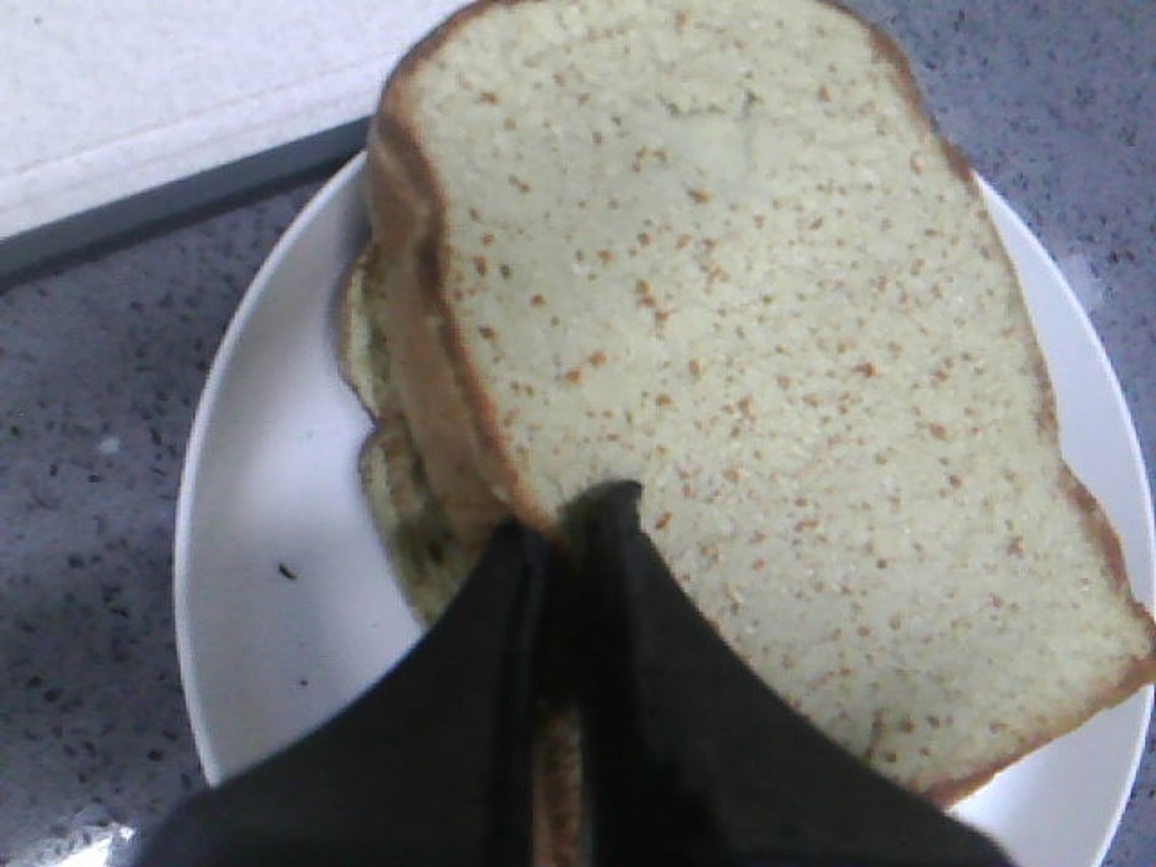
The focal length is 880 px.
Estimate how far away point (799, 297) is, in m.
0.14
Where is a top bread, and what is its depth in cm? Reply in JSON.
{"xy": [692, 257], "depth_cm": 13.5}
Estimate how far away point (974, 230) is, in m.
0.15
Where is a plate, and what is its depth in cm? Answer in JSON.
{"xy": [295, 615], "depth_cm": 14.3}
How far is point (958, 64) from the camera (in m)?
0.21
